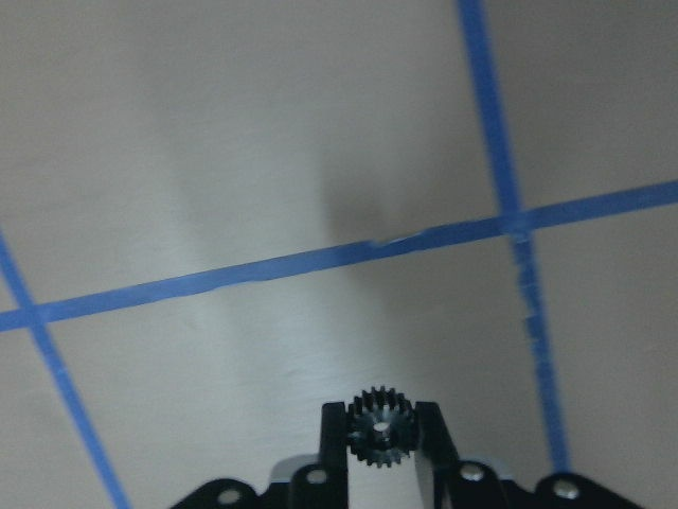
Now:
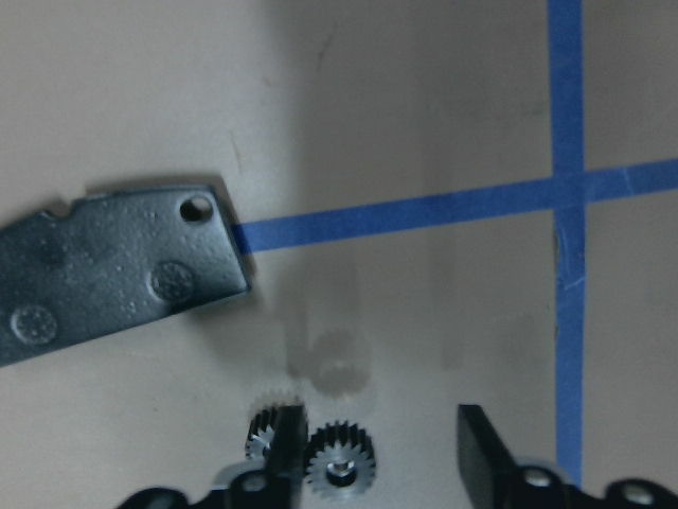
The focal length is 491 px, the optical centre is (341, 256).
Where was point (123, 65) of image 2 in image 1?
out of view
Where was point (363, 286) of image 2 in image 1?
out of view
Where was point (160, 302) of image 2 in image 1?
out of view
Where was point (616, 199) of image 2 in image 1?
[63, 320]
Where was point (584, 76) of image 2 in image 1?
[13, 251]
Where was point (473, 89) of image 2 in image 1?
out of view
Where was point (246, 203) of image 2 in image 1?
out of view
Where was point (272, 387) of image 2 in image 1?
out of view
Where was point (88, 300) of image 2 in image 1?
out of view
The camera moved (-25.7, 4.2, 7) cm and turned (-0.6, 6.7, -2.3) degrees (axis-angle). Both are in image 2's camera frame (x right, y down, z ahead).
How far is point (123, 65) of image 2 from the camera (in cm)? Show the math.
Match in image 1: out of view, so can't triangulate
Depth ≈ 13.9 cm
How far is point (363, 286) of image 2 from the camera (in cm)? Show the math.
Match in image 1: out of view, so can't triangulate
Depth ≈ 16.3 cm
